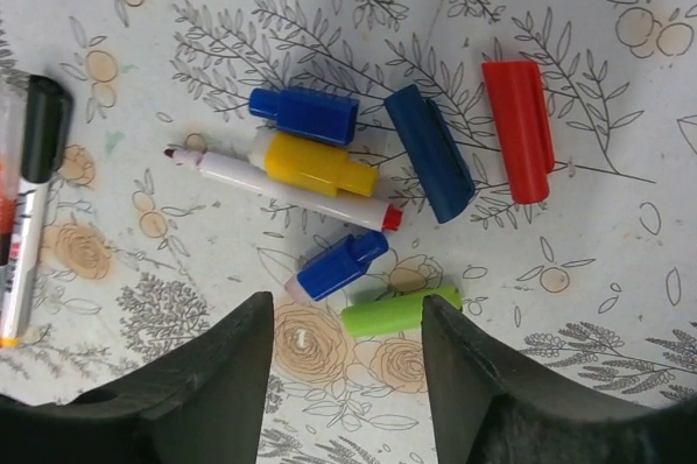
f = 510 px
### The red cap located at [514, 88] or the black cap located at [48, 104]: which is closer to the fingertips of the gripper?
the red cap

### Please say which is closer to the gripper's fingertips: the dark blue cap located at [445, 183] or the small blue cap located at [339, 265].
the small blue cap

